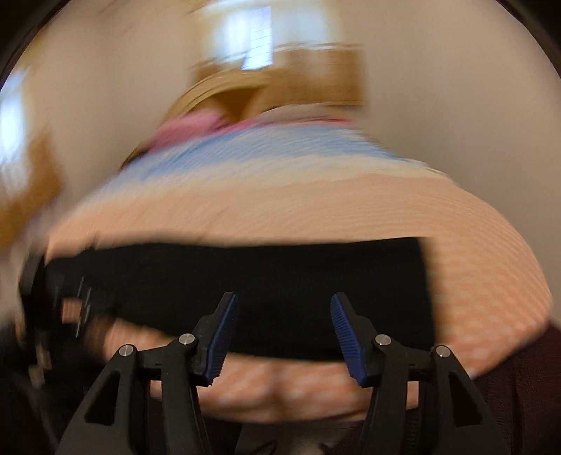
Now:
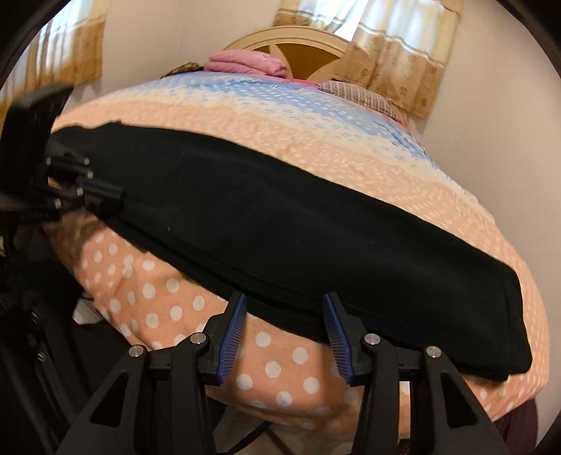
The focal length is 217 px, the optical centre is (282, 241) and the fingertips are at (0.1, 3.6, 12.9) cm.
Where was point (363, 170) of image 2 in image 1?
[281, 205]
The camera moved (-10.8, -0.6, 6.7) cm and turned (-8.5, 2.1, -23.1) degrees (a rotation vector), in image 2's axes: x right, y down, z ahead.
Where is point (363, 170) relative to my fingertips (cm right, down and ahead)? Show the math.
Match in image 1: (281, 205)
Lens distortion: too large to triangulate
Depth by eye ≈ 31.4 cm
Right of the camera ≈ 12.9 cm
Down from the camera ≈ -11.3 cm
Offset = (right, down, depth) − fingertips = (12.9, -11.3, 31.4) − (0.1, 3.6, 12.9) = (12.8, -14.9, 18.5) cm
Between the fingers? no
